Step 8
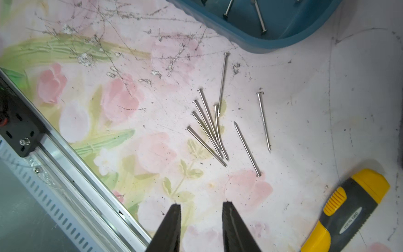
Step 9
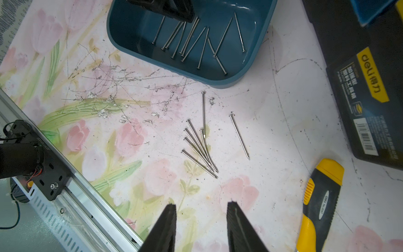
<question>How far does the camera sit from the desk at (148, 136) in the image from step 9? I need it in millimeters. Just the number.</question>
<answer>294</answer>
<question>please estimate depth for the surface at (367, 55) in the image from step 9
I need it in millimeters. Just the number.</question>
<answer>157</answer>
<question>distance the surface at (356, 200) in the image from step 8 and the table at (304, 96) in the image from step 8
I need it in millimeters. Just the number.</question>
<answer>121</answer>
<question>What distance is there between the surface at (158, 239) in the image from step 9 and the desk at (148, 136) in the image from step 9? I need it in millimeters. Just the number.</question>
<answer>243</answer>
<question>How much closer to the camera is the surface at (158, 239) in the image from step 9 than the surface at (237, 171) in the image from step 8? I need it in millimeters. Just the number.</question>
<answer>148</answer>
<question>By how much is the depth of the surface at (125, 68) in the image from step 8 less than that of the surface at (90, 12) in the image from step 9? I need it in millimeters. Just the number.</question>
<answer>117</answer>
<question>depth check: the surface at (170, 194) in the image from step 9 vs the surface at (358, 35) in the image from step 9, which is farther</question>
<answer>surface at (170, 194) in the image from step 9</answer>
